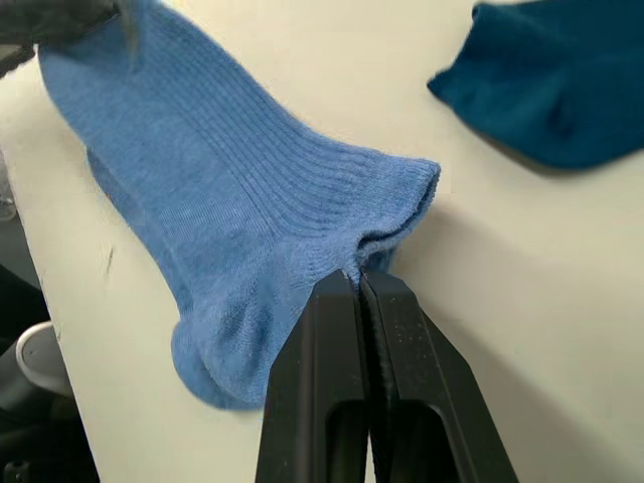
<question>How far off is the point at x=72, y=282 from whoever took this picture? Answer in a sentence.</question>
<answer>The point at x=72, y=282 sits about 21.3 cm away.</answer>
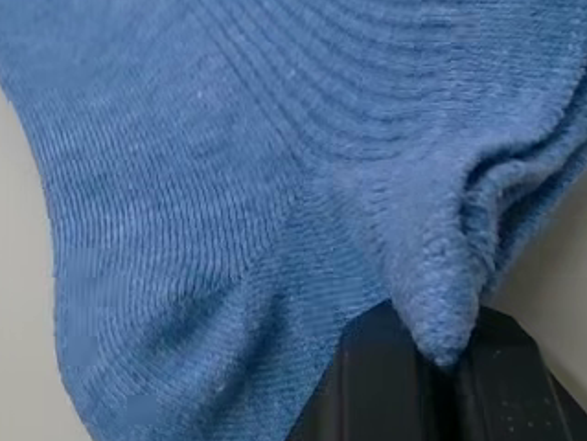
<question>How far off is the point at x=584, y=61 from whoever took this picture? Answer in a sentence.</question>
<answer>The point at x=584, y=61 sits about 8.9 cm away.</answer>
